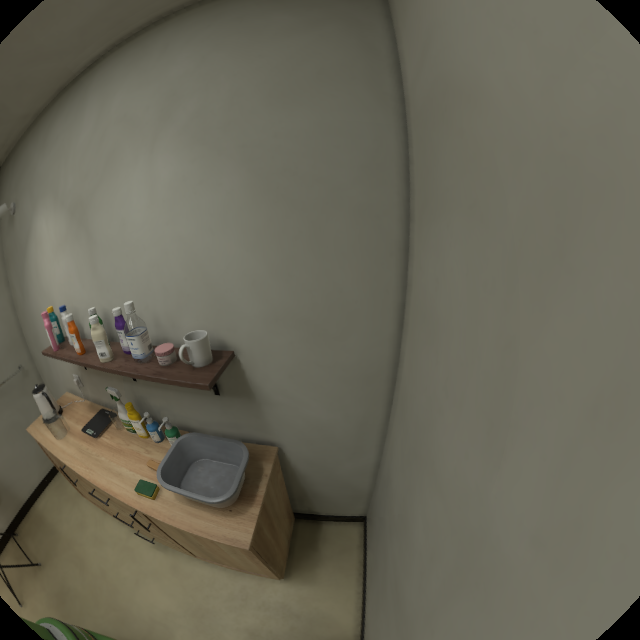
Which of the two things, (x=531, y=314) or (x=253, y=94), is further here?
(x=253, y=94)

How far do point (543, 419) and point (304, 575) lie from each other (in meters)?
1.602

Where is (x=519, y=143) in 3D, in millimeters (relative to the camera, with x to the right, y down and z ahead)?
(194, -172, 150)

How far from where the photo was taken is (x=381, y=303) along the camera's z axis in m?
0.722

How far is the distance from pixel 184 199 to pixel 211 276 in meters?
0.265

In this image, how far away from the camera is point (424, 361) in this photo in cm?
52.2

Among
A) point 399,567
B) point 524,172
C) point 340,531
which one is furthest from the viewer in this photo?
point 340,531

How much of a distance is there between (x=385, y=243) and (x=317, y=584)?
1.709 metres

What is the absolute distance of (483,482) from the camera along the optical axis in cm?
21.9

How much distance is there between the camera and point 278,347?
812 millimetres

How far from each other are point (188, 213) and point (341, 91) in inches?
22.60

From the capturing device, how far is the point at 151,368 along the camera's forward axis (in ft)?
2.344

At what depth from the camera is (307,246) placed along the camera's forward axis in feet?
2.230

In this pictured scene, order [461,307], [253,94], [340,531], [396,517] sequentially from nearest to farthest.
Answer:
[461,307], [253,94], [396,517], [340,531]

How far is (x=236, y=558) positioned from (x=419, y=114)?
1.631 m

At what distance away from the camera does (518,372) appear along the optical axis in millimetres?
195

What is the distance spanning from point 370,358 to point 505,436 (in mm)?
597

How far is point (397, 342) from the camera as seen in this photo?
2.510 feet

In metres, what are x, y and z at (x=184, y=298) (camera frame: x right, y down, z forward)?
(-0.459, -0.073, 0.778)

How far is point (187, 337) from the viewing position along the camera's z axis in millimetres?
736

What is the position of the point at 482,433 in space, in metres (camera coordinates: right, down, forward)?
(0.201, 0.141, 0.249)

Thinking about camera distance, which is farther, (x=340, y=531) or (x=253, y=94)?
(x=340, y=531)

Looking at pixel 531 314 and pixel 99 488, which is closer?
pixel 531 314
